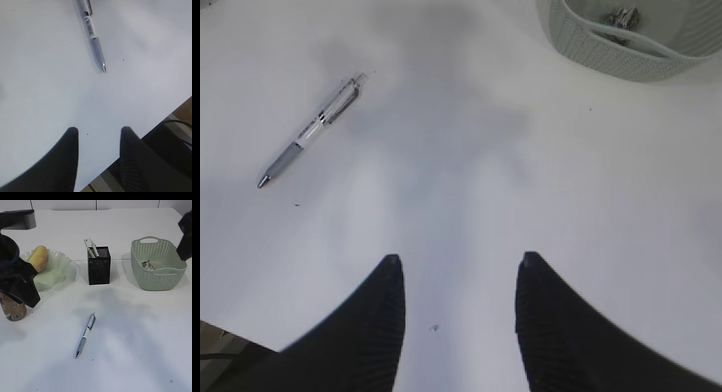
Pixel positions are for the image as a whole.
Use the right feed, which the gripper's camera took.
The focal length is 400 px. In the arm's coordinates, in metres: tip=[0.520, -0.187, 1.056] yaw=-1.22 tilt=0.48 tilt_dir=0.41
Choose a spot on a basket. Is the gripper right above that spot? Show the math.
Basket: pixel (607, 49)
Going straight down, the gripper lands at: (461, 219)
Error right in the image ~ 0.124 m
Error up in the image ~ 0.145 m
Image right, in the arm's axes = (cos(yaw), sin(yaw)) = (cos(-1.22), sin(-1.22)) = (0.344, -0.939)
Image up, in the arm's axes = (-sin(yaw), cos(yaw)) = (0.939, 0.344)
Move = error right * image right + error up * image up = 0.124 * (0.344, -0.939) + 0.145 * (0.939, 0.344) = (0.179, -0.067) m
Goal = tip + move = (0.520, -0.187) + (0.179, -0.067) = (0.699, -0.254) m
Distance to move = sqrt(0.179**2 + (-0.067)**2) = 0.191 m
Lined up (within 0.02 m)? 0.191 >= 0.02, so no
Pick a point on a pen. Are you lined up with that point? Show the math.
Pen: pixel (310, 132)
Going straight down, the gripper lands at: (461, 219)
Error right in the image ~ -0.147 m
Error up in the image ~ 0.087 m
Image right, in the arm's axes = (cos(yaw), sin(yaw)) = (cos(-1.22), sin(-1.22)) = (0.344, -0.939)
Image up, in the arm's axes = (-sin(yaw), cos(yaw)) = (0.939, 0.344)
Move = error right * image right + error up * image up = -0.147 * (0.344, -0.939) + 0.087 * (0.939, 0.344) = (0.031, 0.168) m
Goal = tip + move = (0.520, -0.187) + (0.031, 0.168) = (0.551, -0.019) m
Distance to move = sqrt(0.031**2 + 0.168**2) = 0.171 m
Lined up (within 0.02 m)? 0.171 >= 0.02, so no
